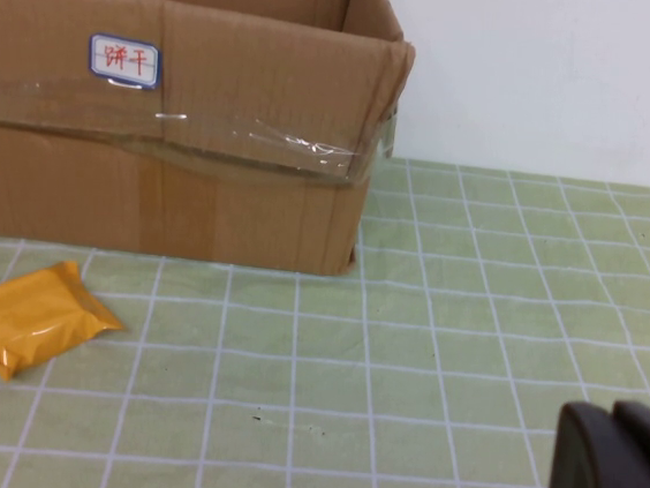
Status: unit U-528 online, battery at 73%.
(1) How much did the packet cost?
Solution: The photo can't tell me its price.
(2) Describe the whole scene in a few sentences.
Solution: An open cardboard box with clear tape and a small label with red Chinese writing sits on a green surface with a white grid pattern. A shiny orange-yellow packet lies in front of it at the left. A plain white wall is behind, and a dark part, likely of the gripper, shows in the lower right corner.
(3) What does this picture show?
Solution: It shows a cardboard box and a shiny orange-yellow packet on a green checked surface next to a white wall.
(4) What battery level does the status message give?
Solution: 73%
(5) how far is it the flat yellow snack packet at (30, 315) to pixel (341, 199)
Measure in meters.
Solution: 0.207 m
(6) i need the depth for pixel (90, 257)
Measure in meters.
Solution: 0.503 m
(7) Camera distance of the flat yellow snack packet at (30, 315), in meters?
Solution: 0.422 m
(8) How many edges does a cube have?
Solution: 12 edges
